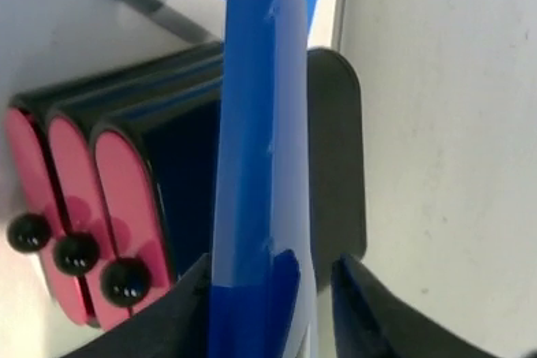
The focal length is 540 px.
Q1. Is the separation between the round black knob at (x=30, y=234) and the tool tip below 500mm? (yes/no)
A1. yes

